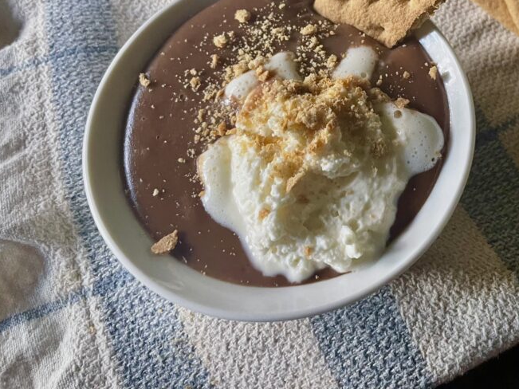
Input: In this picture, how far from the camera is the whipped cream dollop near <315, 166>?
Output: 32.3cm
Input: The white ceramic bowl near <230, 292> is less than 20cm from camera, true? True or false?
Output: false
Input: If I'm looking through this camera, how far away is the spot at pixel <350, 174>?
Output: 32.9cm
